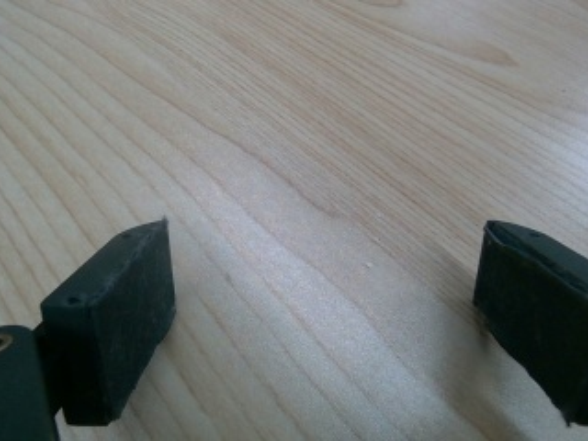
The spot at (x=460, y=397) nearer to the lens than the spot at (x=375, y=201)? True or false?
true

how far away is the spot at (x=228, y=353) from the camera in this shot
3.8 in

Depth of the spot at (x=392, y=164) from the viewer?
4.9 in

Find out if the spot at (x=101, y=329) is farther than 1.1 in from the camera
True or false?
true

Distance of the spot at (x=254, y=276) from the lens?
4.2 in

